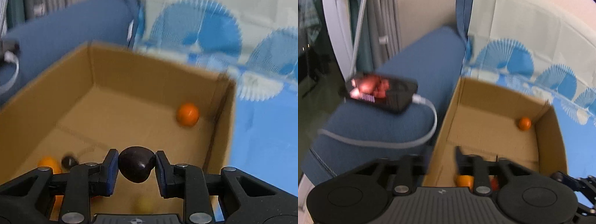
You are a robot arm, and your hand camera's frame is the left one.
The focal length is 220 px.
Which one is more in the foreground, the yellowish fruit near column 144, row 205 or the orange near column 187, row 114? the yellowish fruit
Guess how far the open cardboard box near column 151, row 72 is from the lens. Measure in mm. 382 millimeters
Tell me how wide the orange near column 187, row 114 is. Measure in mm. 41 millimeters
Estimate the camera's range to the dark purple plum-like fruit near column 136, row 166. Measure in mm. 124 millimeters
